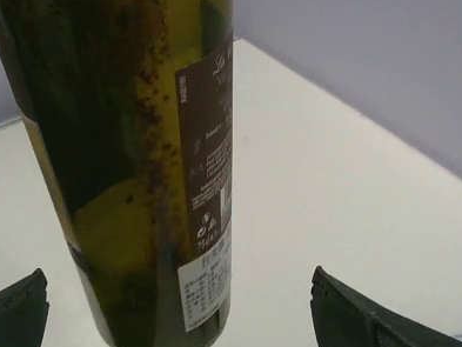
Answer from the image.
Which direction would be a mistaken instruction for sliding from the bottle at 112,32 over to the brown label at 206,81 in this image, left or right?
Left
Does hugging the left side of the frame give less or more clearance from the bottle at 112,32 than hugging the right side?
Less
